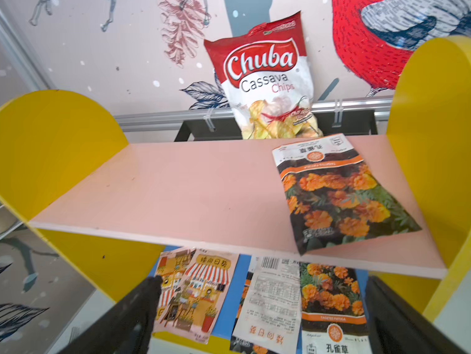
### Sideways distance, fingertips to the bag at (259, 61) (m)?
Left 0.003 m

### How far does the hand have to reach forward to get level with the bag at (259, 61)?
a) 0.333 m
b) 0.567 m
a

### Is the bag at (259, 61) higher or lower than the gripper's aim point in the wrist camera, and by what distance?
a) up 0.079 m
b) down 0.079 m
a

